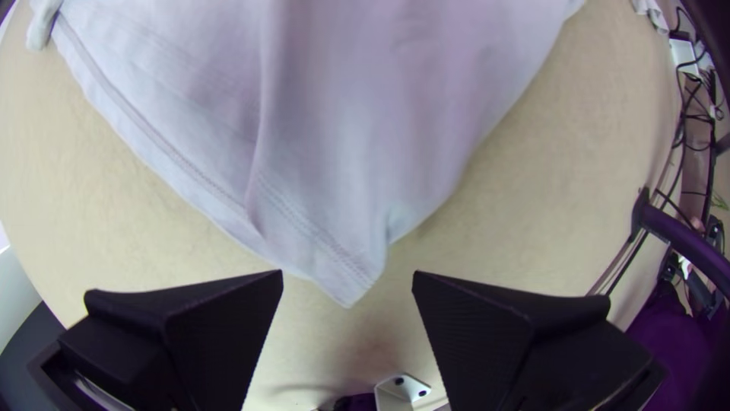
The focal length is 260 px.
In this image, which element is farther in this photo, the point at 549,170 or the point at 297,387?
the point at 297,387

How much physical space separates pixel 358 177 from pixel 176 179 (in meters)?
0.09

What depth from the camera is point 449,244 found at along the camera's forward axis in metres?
0.13

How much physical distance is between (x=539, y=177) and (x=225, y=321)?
166mm

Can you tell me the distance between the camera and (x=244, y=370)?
0.07 meters

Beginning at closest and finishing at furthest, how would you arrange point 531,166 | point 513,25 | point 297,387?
point 513,25, point 531,166, point 297,387

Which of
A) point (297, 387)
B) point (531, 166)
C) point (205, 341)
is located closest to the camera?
point (205, 341)

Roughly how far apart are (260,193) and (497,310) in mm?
100

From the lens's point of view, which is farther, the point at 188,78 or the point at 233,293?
the point at 188,78

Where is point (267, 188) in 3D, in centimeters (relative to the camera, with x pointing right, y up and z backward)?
(-3.5, 0.9, -11.2)

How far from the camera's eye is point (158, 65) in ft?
0.28

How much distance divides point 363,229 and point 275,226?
4.0 centimetres

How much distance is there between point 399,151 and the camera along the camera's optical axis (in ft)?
0.37

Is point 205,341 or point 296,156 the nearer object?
point 205,341

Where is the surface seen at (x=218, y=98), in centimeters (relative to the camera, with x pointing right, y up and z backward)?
(-5.6, 4.8, -9.7)

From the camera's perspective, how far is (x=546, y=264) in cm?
14.9

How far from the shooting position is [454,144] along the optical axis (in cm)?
11.2

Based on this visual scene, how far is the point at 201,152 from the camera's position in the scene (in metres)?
0.10

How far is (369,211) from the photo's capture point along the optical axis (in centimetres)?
11.9

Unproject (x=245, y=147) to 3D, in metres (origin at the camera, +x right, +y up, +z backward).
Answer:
(-0.045, 0.027, -0.107)

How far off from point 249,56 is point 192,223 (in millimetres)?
85

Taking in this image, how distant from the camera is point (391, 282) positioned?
0.14m
